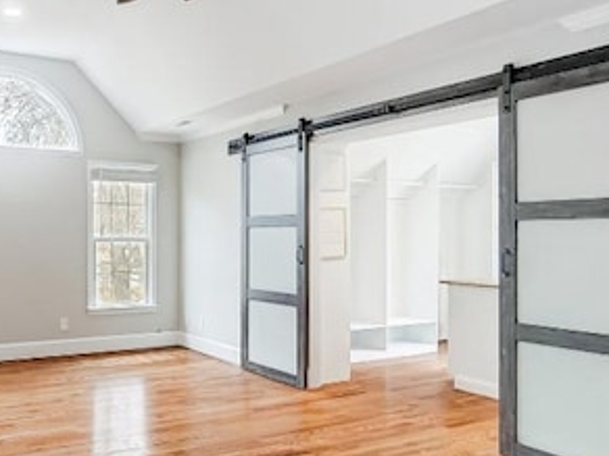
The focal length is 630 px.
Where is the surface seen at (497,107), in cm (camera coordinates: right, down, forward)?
(115, -74, 434)

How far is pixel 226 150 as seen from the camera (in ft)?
22.2

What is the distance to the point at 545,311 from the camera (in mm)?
3926

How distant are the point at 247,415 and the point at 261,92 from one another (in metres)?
2.62

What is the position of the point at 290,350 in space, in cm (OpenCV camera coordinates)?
(-15, 111, 572)

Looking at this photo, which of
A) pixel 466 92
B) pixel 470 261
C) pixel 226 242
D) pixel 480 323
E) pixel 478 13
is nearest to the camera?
pixel 478 13

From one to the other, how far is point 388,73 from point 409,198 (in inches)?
149

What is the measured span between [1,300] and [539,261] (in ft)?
16.6

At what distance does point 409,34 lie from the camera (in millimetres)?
4005

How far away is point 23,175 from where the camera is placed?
637 centimetres

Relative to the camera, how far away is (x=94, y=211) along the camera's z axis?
6907mm

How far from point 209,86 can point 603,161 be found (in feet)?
10.4

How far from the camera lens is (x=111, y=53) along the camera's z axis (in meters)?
5.94

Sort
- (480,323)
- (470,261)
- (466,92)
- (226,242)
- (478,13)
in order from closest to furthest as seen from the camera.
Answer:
(478,13)
(466,92)
(480,323)
(226,242)
(470,261)

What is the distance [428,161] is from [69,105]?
171 inches

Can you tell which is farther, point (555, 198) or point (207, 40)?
point (207, 40)

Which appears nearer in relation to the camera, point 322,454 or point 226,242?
point 322,454

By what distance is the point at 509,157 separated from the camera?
13.4ft

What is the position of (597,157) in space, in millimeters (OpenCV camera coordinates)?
(1466, -357, 3714)

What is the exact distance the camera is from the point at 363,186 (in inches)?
308

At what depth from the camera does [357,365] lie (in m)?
6.73

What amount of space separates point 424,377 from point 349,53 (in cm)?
328

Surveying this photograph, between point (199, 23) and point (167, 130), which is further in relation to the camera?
point (167, 130)
